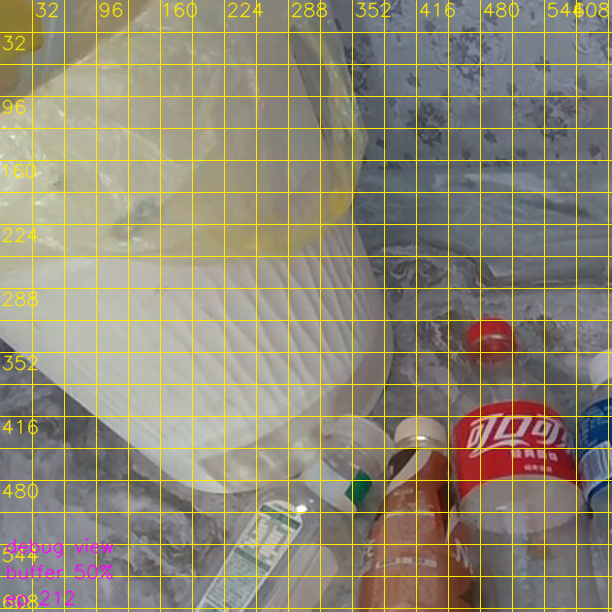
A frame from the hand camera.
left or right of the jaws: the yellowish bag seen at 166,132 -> left
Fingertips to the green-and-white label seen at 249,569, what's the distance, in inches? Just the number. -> 10.8
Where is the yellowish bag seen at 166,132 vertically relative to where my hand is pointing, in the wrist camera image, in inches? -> up by 1.3
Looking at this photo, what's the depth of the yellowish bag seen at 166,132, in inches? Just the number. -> 10.0
